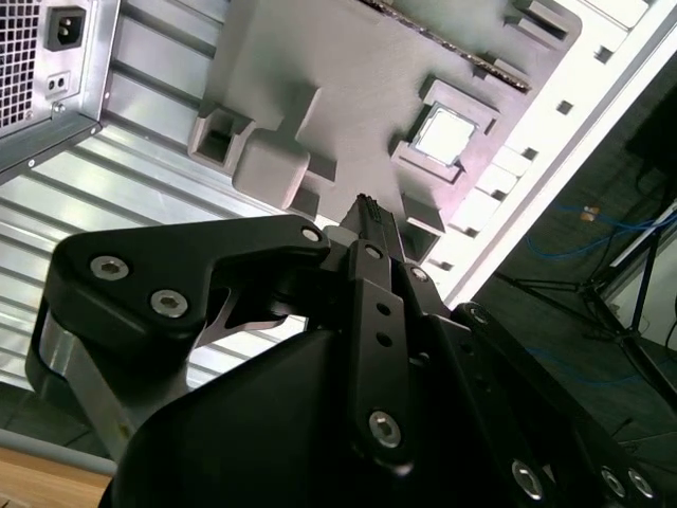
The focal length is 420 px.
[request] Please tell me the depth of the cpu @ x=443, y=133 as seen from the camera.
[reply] From the lens, the cpu @ x=443, y=133 is about 30.3cm away.
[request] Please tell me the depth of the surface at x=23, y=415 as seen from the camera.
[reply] From the lens, the surface at x=23, y=415 is about 143.9cm away.
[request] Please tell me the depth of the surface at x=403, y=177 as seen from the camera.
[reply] From the lens, the surface at x=403, y=177 is about 33.7cm away.
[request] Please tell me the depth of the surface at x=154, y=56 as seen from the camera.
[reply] From the lens, the surface at x=154, y=56 is about 30.1cm away.
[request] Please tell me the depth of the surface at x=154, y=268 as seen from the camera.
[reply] From the lens, the surface at x=154, y=268 is about 8.1cm away.
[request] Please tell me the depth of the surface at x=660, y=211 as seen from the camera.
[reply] From the lens, the surface at x=660, y=211 is about 122.8cm away.
